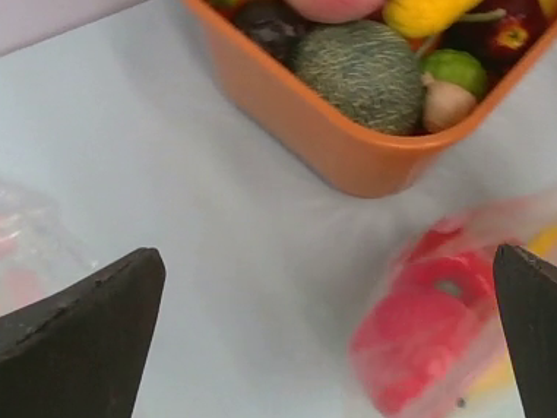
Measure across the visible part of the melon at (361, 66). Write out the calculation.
Actual size ~ 10.5 cm
Edges: (315, 30), (421, 113)
Apparent size = sqrt((421 - 315)**2 + (113 - 30)**2) = 135 px
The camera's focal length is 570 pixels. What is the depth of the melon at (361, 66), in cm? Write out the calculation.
Distance = focal length * actual size / apparent size = 570 * 10.5 / 135 = 44.3 cm
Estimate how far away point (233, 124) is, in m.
0.555
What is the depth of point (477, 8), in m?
0.476
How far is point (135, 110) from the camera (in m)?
0.551
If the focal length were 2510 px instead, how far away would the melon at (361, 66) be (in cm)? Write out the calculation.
Distance = focal length * actual size / apparent size = 2510 * 10.5 / 135 = 195.2 cm
